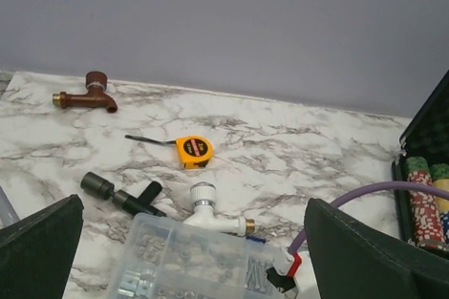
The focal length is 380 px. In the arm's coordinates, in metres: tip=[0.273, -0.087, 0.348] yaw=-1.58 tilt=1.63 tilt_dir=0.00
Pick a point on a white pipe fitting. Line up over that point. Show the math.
White pipe fitting: pixel (203, 194)
Where the gripper would land: below the image
Gap right in the image ≈ 0.048 m
Gap up in the image ≈ 0.242 m
Image right, in the arm's axes = (cos(yaw), sin(yaw)) = (cos(-1.58), sin(-1.58)) = (-0.009, -1.000)
Image up, in the arm's axes = (-sin(yaw), cos(yaw)) = (1.000, -0.009)
Move = gap right · image right + gap up · image up = 0.048 · (-0.009, -1.000) + 0.242 · (1.000, -0.009) = (0.242, -0.050) m
Target = tip + move = (0.273, -0.087) + (0.242, -0.050) = (0.515, -0.137) m
Distance to move = √(0.242² + (-0.050)²) = 0.247 m
Lined up before moving (within 0.02 m)? 0.247 ≥ 0.02, so no
